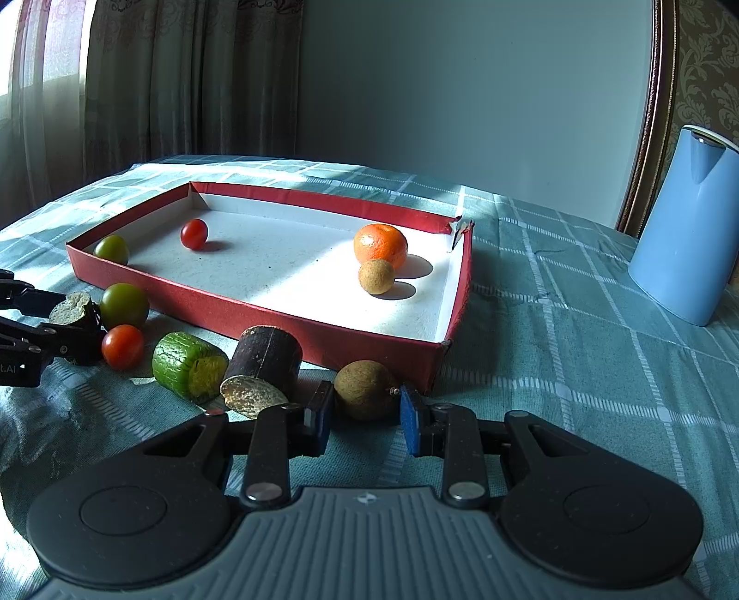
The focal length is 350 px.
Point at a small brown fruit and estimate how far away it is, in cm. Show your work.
Location: (375, 273)
Edge pixels: (358, 277), (394, 277)
Size in the image = 394 - 358 = 36 px
Real size ~ 2.6 cm
Distance = focal length * real size / size in the image = 350 * 2.6 / 36 = 25.3 cm
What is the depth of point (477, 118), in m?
0.926
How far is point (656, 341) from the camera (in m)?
0.233
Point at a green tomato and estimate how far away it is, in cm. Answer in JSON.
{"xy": [124, 305], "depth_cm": 17.8}
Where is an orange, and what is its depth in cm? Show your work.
Location: (378, 240)
Edge pixels: (353, 240), (407, 249)
Size in the image = sqrt((407 - 353)**2 + (249 - 240)**2) = 55 px
Real size ~ 4.3 cm
Distance = focal length * real size / size in the image = 350 * 4.3 / 55 = 27.4 cm
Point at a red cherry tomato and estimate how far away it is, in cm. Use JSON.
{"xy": [193, 236], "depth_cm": 27.5}
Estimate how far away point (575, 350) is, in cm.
21.6
